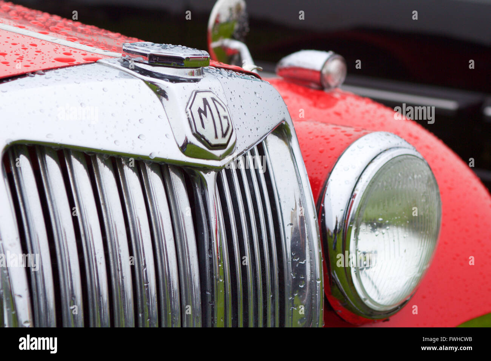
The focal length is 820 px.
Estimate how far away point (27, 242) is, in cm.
69.9
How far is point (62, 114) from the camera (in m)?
0.716
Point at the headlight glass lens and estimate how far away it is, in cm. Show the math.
Position in the image: (394, 230)
Edge pixels: (379, 310), (407, 154)
Span in the image = sqrt((407 - 379)^2 + (310 - 154)^2) = 158 px
Physical span: about 17.2 cm
Depth = focal length * physical span / span in the image = 820 * 17.2 / 158 = 89.3 cm
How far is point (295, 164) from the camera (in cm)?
86.0
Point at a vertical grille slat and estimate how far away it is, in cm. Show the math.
Position in the image: (271, 238)
Edge pixels: (260, 144), (279, 324)
Span in the image = sqrt((279 - 260)^2 + (324 - 144)^2) = 181 px
Physical span: about 18.5 cm
Depth = focal length * physical span / span in the image = 820 * 18.5 / 181 = 83.8 cm
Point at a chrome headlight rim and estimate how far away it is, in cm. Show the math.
Position in the image: (346, 212)
Edge pixels: (342, 314), (369, 133)
Span in the image = sqrt((369 - 342)^2 + (314 - 133)^2) = 183 px
Physical span: about 19.5 cm
Depth = focal length * physical span / span in the image = 820 * 19.5 / 183 = 87.4 cm
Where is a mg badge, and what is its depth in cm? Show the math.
Position in the image: (209, 119)
Edge pixels: (196, 90), (222, 148)
Span in the image = sqrt((222 - 196)^2 + (148 - 90)^2) = 64 px
Physical span: about 5.9 cm
Depth = focal length * physical span / span in the image = 820 * 5.9 / 64 = 75.6 cm
